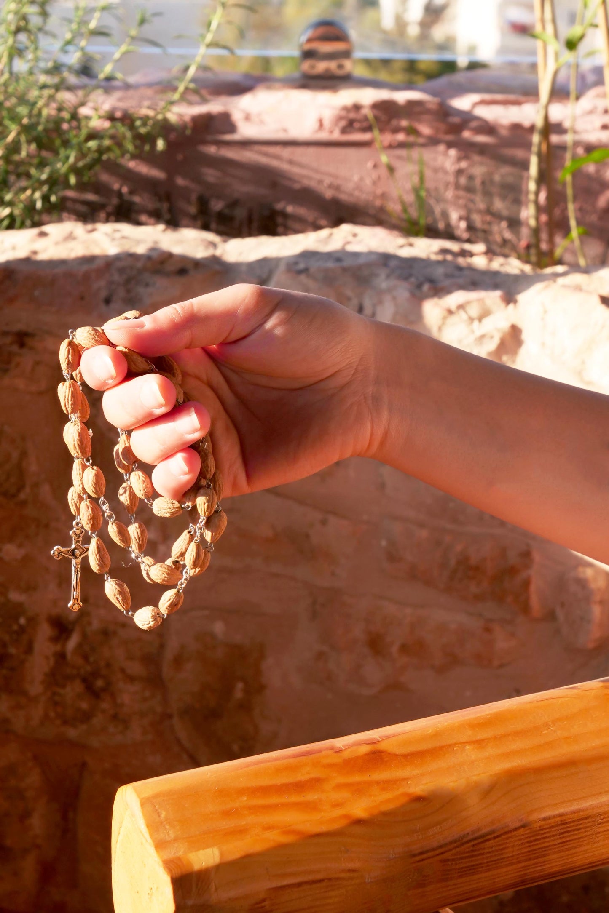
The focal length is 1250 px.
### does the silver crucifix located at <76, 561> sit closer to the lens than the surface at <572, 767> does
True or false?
False.

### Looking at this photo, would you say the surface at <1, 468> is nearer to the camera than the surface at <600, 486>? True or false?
False.

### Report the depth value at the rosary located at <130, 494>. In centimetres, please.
54 cm.

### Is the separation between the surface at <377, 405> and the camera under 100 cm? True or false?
True.

